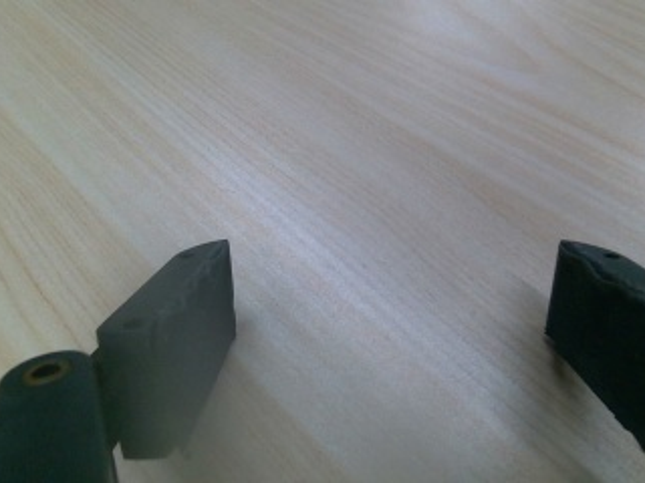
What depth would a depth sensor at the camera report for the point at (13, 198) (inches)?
5.2 inches
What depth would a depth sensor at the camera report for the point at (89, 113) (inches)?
5.8 inches
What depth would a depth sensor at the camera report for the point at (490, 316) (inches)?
4.1 inches
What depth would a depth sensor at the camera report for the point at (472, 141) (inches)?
5.2 inches
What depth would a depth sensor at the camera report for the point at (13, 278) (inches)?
4.7 inches
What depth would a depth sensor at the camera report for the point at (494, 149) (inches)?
5.1 inches
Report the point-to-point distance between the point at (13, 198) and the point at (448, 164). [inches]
5.0 inches
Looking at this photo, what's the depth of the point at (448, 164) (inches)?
5.0 inches
